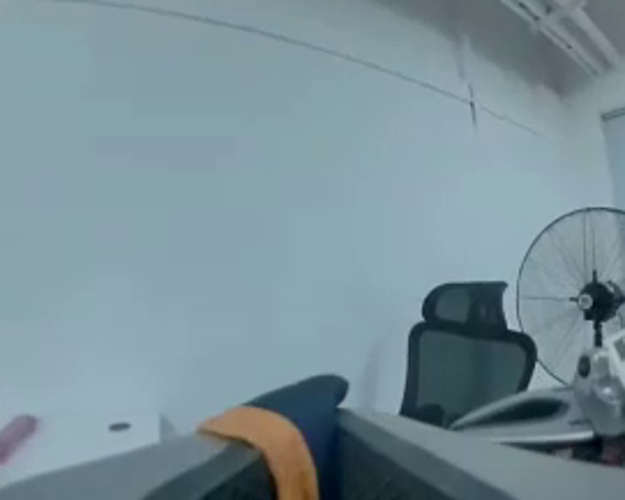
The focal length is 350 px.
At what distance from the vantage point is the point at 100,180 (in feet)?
3.152

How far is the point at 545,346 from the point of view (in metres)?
1.318

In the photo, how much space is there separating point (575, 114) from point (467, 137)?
143.4 centimetres

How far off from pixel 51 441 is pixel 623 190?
3.286m

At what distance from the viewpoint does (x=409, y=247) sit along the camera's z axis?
1459mm

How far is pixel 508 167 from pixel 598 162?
1.015 m

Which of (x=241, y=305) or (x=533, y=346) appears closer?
(x=533, y=346)

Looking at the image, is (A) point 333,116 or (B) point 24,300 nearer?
(B) point 24,300

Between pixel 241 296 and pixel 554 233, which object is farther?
pixel 554 233

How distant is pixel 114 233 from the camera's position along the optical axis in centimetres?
97.3

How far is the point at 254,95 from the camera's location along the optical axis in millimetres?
1199

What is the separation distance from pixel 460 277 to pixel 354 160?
76.8 cm

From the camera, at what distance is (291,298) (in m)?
1.209

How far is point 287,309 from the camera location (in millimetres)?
1199

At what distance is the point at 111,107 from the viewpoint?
0.981m

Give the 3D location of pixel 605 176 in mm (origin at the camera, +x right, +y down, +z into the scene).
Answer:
(2143, -541, 2062)

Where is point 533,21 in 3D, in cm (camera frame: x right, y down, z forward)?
(130.7, -135.6, 162.2)

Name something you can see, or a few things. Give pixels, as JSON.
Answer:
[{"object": "backpack", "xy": [298, 399]}]
